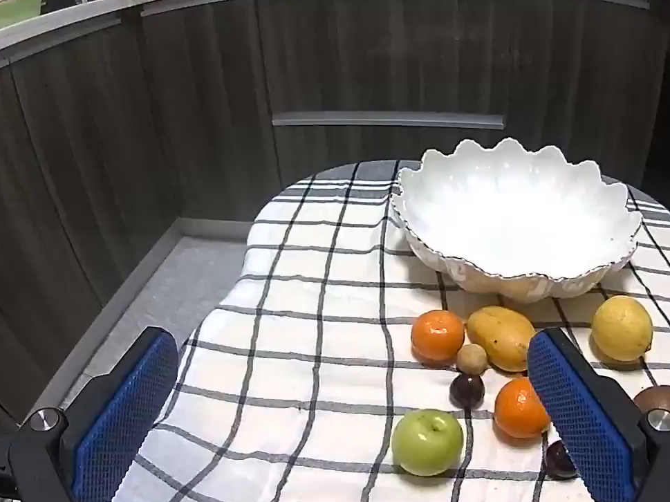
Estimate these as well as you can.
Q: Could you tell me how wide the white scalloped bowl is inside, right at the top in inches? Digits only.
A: 10.5
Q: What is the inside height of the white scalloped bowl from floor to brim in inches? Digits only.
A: 2.4
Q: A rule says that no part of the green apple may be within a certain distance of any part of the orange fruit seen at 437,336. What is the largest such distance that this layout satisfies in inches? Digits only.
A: 2.9
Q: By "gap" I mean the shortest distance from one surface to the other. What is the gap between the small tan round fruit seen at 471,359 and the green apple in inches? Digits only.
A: 2.6
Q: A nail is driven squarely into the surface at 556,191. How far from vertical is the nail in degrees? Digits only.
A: 47
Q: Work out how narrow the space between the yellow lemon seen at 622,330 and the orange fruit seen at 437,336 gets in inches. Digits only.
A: 4.7
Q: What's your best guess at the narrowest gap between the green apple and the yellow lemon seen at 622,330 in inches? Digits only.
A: 6.2
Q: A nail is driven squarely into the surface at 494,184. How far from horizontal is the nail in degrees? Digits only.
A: 46
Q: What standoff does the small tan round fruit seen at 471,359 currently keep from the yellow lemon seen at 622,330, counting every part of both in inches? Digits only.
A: 4.0
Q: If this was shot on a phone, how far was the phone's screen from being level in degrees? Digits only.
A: 54
